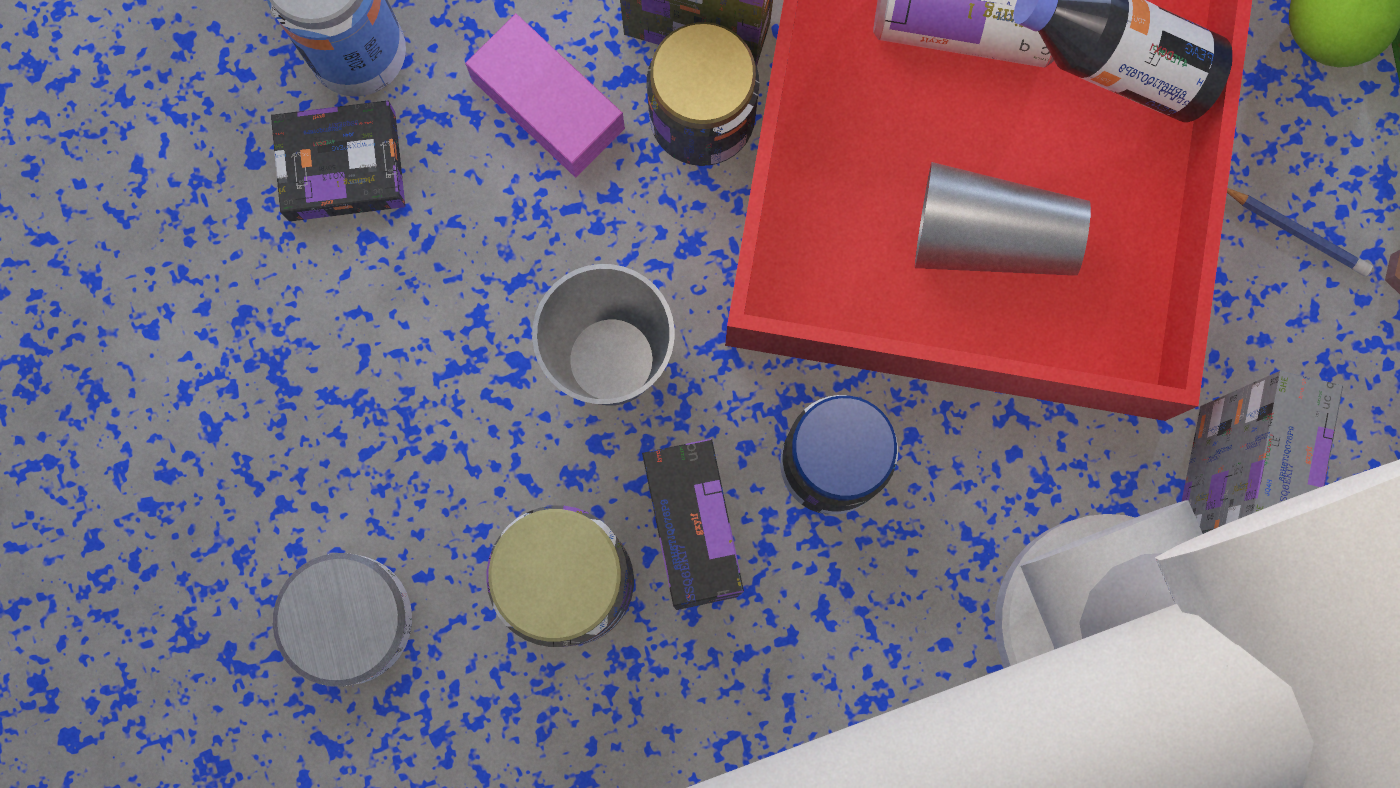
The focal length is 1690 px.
The estimated distance from the pencil at pixel [1302, 233] to the jar at pixel [702, 93] is 0.422m.
The range from the camera to the pencil at pixel [1302, 233] is 1.142m.
The box at pixel [693, 524] is at a depth of 0.948m.
The distance from the camera to the can at pixel [342, 619] is 1.077m.
